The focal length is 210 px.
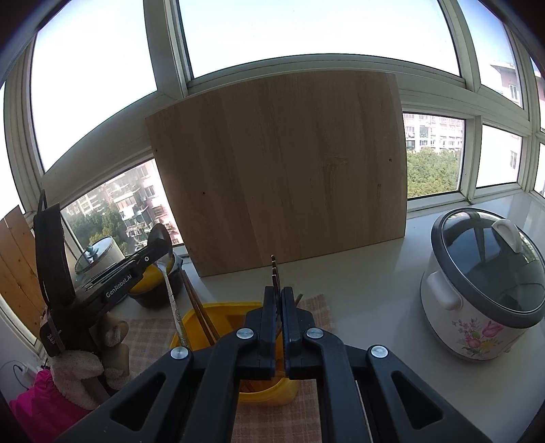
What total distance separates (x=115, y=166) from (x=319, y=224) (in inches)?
21.17

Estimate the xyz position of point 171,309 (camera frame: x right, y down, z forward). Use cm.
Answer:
(-24.3, 17.3, 43.0)

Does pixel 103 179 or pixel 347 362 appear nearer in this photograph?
pixel 347 362

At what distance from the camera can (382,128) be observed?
359mm

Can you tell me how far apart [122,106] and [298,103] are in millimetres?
431

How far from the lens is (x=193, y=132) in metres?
0.355

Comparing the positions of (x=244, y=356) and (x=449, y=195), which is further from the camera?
(x=449, y=195)

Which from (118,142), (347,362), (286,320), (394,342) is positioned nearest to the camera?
(347,362)

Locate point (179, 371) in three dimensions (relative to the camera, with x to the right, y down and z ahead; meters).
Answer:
(-0.032, 0.046, 0.055)

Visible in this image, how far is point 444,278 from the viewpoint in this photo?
20.5cm

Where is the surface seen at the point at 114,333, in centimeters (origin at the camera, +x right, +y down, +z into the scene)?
(-14.6, 8.9, 13.5)

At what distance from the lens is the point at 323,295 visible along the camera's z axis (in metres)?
0.388

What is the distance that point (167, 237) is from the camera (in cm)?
22.7

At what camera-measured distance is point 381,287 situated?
37.6 cm

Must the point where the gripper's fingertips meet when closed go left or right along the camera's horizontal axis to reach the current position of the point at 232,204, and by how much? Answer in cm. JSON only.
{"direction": "left", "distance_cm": 8.7}

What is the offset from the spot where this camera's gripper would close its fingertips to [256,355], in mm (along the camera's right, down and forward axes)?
(-8, 8, -59)

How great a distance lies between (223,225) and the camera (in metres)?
0.449

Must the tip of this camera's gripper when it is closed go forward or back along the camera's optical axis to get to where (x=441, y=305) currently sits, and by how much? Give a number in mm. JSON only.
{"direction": "forward", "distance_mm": 64}

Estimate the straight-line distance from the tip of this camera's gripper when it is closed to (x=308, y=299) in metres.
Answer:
0.285

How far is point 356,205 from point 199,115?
1.252 ft

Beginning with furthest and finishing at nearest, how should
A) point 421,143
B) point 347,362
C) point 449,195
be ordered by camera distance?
point 449,195, point 421,143, point 347,362

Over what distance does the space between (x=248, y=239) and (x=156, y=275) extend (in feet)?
0.755

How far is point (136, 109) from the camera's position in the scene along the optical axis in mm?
335

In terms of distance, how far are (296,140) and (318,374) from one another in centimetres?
39.0

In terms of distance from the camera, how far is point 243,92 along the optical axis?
32.6 centimetres

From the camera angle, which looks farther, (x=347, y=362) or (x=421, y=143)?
(x=421, y=143)

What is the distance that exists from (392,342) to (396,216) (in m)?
0.307
